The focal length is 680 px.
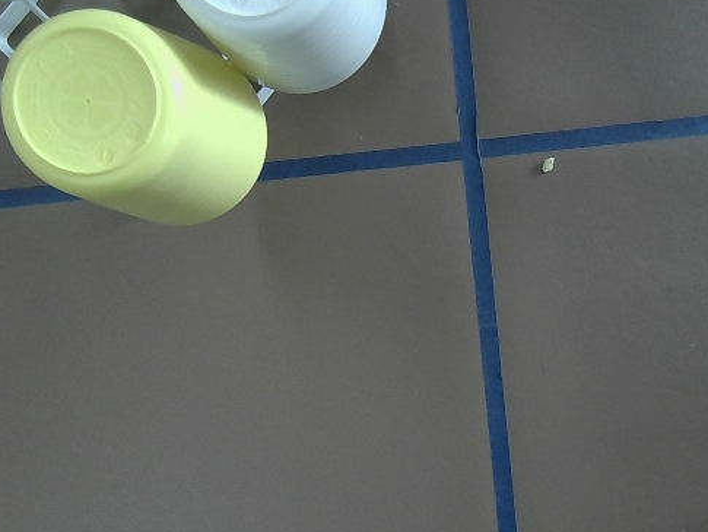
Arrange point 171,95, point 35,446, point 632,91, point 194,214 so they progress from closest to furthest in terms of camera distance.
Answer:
point 171,95 → point 194,214 → point 632,91 → point 35,446

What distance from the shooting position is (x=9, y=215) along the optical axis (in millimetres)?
379

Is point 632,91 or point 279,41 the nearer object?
point 279,41

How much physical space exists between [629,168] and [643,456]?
0.15m

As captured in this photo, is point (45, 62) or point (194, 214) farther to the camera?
point (194, 214)

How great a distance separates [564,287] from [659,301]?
5.0 centimetres

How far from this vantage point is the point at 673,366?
34.6 centimetres

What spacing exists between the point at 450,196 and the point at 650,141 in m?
0.11

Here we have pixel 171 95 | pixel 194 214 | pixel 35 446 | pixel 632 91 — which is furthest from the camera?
pixel 35 446

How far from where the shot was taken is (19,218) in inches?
14.88

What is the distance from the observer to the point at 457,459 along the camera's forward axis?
360 mm

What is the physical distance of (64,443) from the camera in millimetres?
381

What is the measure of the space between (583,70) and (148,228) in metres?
0.24

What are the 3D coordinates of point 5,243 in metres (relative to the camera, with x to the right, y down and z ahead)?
(-0.188, -0.012, 0.379)

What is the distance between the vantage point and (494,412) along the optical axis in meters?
0.36

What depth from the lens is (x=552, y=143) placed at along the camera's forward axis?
1.140ft

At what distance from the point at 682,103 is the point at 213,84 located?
0.24 meters

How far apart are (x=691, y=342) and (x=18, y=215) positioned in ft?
1.20

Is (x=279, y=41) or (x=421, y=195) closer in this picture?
(x=279, y=41)

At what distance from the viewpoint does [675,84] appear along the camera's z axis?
339 mm

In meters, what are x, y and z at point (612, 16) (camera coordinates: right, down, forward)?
(0.133, -0.128, 0.341)

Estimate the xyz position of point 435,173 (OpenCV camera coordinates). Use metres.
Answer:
(0.043, -0.049, 0.354)

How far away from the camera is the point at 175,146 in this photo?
0.21 meters
